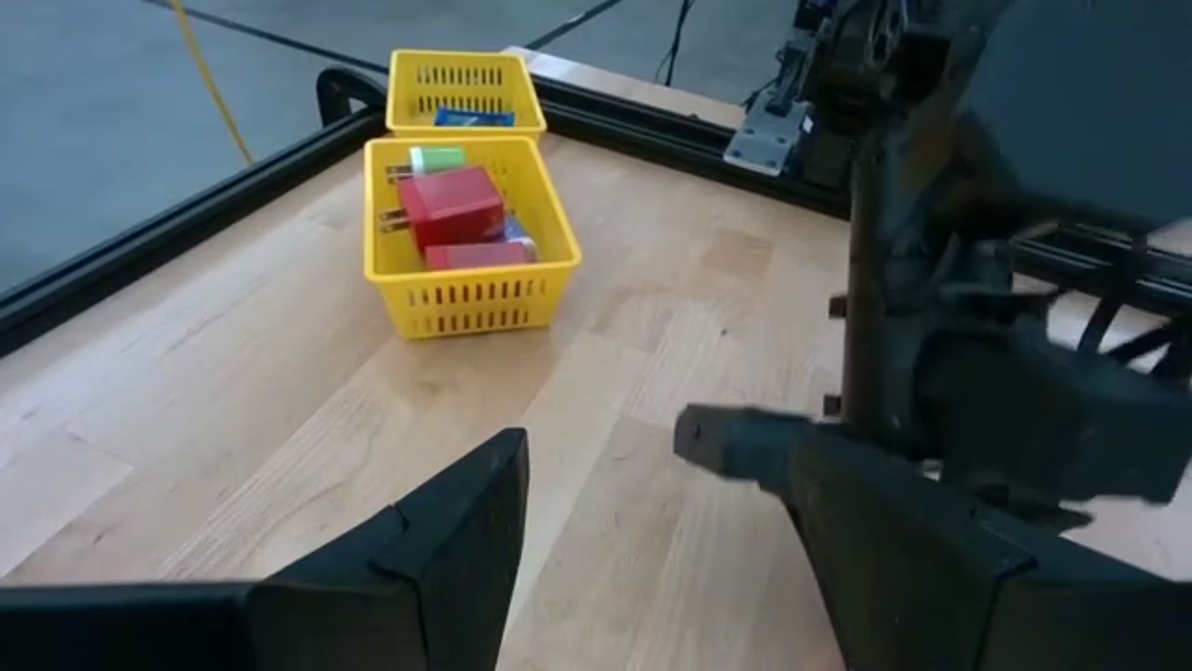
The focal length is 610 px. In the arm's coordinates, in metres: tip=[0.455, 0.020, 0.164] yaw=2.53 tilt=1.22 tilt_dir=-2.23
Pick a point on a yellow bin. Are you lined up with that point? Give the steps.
Yellow bin: at (481, 299)
Going straight down, the gripper lands: below the image
Error right in the image ≈ -0.059 m
Error up in the image ≈ 0.193 m
Image right, in the arm's axes = (cos(yaw), sin(yaw)) = (cos(2.53), sin(2.53)) = (-0.819, 0.574)
Image up, in the arm's axes = (-sin(yaw), cos(yaw)) = (-0.574, -0.819)
Move = error right × image right + error up × image up = -0.059 × (-0.819, 0.574) + 0.193 × (-0.574, -0.819) = (-0.062, -0.192) m
Target = tip + move = (0.455, 0.020) + (-0.062, -0.192) = (0.393, -0.172) m
Length of the move = √((-0.062)² + (-0.192)²) = 0.202 m
Lined up (within 0.02 m)? 0.202 ≥ 0.02, so no
